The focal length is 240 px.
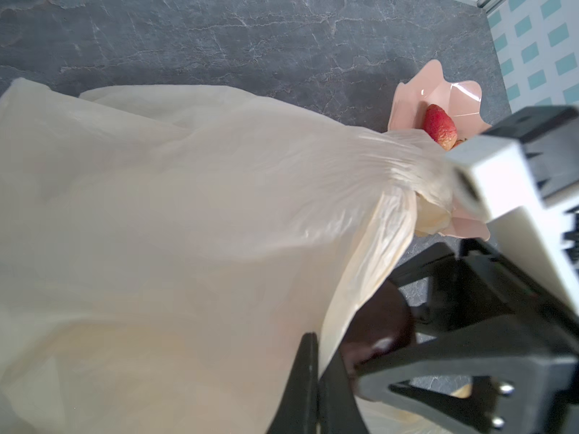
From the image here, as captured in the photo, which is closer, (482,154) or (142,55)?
(482,154)

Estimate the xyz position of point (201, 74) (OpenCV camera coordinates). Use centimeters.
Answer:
(-10.1, -15.6, 29.2)

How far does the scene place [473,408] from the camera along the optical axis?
0.113 metres

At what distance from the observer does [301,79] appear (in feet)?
1.100

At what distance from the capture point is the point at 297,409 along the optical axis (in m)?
0.063

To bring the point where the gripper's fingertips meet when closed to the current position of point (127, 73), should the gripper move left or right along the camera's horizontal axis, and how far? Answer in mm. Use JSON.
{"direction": "left", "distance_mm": 177}

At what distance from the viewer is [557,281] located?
10.3cm

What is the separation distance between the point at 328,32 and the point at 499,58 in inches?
18.76

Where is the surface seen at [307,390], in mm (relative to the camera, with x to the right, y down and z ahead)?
(5, 45, 68)

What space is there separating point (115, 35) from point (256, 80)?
5.78 inches

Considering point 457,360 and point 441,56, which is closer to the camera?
point 457,360

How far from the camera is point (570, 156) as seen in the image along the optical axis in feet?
0.277

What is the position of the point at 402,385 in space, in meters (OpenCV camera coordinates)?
(0.057, 0.080, 0.119)

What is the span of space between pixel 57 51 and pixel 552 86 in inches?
32.78

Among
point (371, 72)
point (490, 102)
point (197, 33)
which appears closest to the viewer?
point (197, 33)

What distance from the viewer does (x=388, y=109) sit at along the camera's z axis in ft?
1.247

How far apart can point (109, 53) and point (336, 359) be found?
1.110ft

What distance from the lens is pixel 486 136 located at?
106 millimetres

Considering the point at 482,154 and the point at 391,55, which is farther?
the point at 391,55

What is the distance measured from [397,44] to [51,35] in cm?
46.1

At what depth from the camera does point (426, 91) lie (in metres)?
0.355

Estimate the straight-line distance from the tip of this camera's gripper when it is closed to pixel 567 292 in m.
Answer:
0.122

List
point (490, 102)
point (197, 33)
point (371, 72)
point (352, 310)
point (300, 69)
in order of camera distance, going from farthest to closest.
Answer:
point (490, 102), point (371, 72), point (300, 69), point (197, 33), point (352, 310)

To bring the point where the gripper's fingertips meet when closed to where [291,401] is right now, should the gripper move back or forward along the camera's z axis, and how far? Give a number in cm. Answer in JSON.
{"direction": "back", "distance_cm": 3.1}

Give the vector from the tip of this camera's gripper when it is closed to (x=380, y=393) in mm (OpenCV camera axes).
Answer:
(36, 34, 23)

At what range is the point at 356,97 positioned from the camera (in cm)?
36.2

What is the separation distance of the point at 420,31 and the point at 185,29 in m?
0.415
